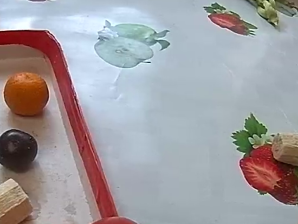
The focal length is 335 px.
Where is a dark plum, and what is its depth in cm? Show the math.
Position in the image: (15, 150)
Endpoints: (6, 168), (25, 132)
Apparent size = √((25 − 6)² + (168 − 132)²) = 41 px
True size ≈ 2.7 cm
Depth = focal length × true size / apparent size = 335 × 2.7 / 41 = 22.1 cm
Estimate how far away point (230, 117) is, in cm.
28.7
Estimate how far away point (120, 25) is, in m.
0.367
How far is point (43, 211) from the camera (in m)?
0.208
